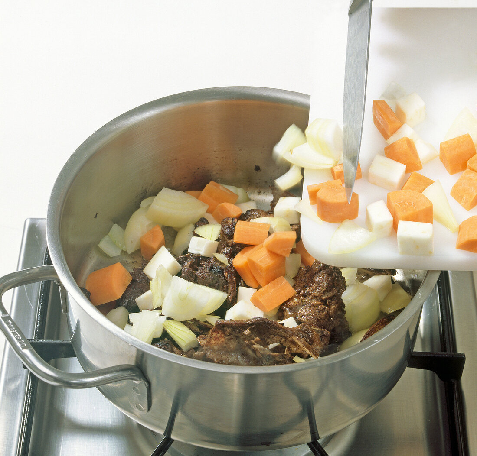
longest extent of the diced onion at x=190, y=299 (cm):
3.7
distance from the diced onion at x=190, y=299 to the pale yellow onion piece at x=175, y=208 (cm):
8.7
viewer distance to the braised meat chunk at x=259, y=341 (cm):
43.7
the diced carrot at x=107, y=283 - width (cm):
2.2
